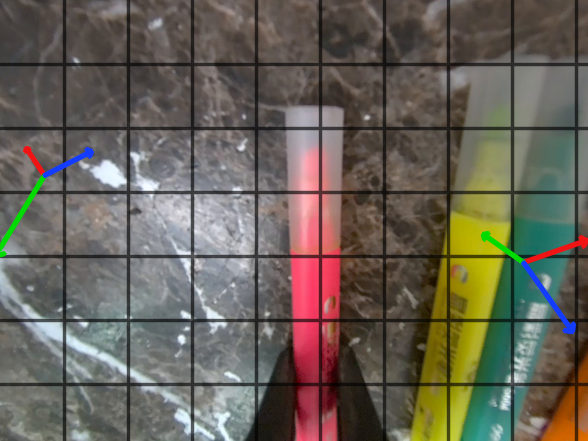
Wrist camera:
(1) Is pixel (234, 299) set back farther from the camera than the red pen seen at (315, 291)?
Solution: yep
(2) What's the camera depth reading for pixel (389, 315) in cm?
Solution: approx. 8.9cm
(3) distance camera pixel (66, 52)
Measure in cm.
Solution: approx. 7.8cm
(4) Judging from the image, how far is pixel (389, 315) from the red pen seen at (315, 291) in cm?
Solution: approx. 3.4cm
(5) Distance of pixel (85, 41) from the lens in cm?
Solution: approx. 7.7cm
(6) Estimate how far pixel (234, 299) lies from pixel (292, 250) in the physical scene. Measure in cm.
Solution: approx. 3.4cm
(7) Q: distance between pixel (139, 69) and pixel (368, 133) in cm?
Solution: approx. 6.7cm
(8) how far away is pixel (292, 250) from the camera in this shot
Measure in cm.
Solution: approx. 7.5cm
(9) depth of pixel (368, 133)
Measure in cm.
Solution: approx. 7.3cm
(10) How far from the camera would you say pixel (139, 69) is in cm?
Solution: approx. 7.7cm
